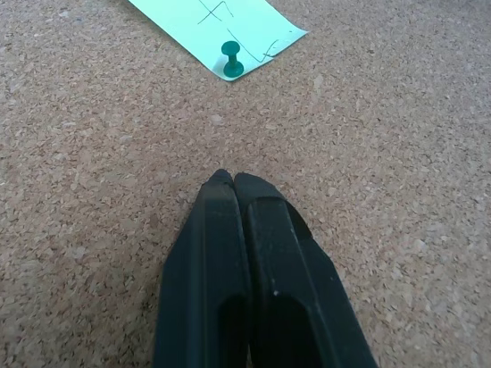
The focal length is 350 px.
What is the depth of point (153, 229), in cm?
9.7
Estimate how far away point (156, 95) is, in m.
0.126
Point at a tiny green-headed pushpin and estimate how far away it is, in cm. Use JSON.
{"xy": [229, 48], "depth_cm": 12.6}
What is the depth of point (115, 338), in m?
0.081
